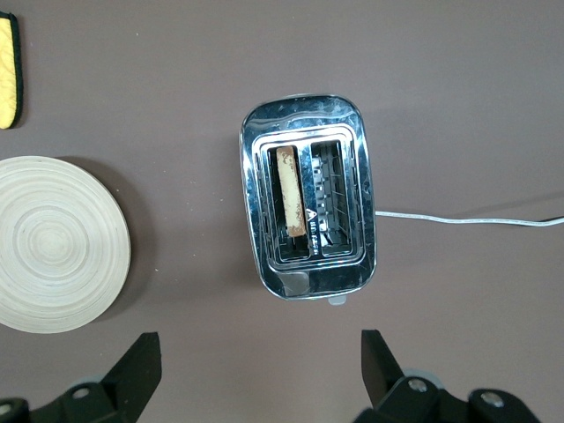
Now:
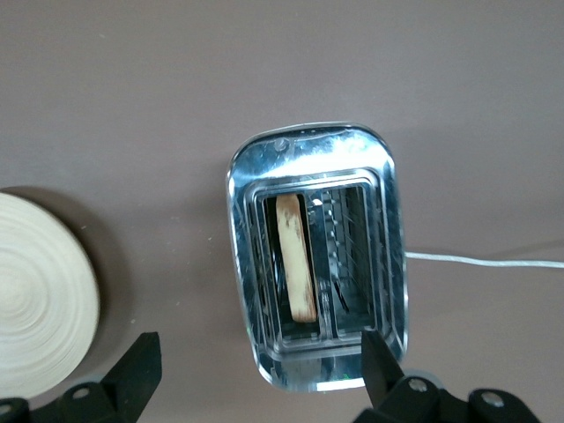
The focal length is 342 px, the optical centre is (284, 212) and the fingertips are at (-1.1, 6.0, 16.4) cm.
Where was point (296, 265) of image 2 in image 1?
[291, 190]
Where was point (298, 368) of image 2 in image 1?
[292, 280]
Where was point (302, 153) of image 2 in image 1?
[295, 115]
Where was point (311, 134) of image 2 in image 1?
[302, 101]
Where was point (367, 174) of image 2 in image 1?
[344, 130]
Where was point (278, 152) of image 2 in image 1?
[278, 114]
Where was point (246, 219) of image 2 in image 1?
[254, 165]
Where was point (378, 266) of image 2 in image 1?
[353, 201]
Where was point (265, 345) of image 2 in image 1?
[267, 262]
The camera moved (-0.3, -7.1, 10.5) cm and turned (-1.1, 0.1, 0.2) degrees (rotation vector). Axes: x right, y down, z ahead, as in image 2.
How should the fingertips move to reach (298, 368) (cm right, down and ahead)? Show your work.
Same point in image 1: (292, 280)
Lens distortion: small
Corrected for the turn = (292, 280) rotated by (1.1, -0.1, -0.2) degrees = (292, 273)
Disparity in y = 273 - 368 = -95 px
Pixels from centre = 273 - 212 = 61 px
Depth = (focal length * move down - pixels from centre * move ahead) / disparity = (342 * (-7.1) - 61 * 10.5) / (-95) = (-2428.2 - 640.5) / (-95) = -3068.7 / (-95) = 32.3 cm
Right of the camera = (x - centre x) * depth / focal length = (298 - 284) * 32.3 / 342 = 1.3 cm
Down from the camera = (y - centre y) * depth / focal length = (368 - 212) * 32.3 / 342 = 14.7 cm
Offset = (right, down, depth) - fingertips = (1.3, 14.7, 32.3) - (-1.1, 6.0, 16.4) = (2.4, 8.7, 15.9) cm
Between the fingers? no
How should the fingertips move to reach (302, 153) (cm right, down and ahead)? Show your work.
Same point in image 1: (295, 115)
Lens distortion: small
Corrected for the turn = (295, 115) rotated by (1.1, -0.1, -0.2) degrees = (294, 108)
Disparity in y = 108 - 153 = -45 px
Pixels from centre = 108 - 212 = -104 px
Depth = (focal length * move down - pixels from centre * move ahead) / disparity = (342 * (-7.1) - (-104) * 10.5) / (-45) = (-2428.2 - (-1092)) / (-45) = -1336.2 / (-45) = 29.7 cm
Right of the camera = (x - centre x) * depth / focal length = (302 - 284) * 29.7 / 342 = 1.6 cm
Down from the camera = (y - centre y) * depth / focal length = (153 - 212) * 29.7 / 342 = -5.1 cm
Offset = (right, down, depth) - fingertips = (1.6, -5.1, 29.7) - (-1.1, 6.0, 16.4) = (2.7, -11.1, 13.3) cm
Between the fingers? no
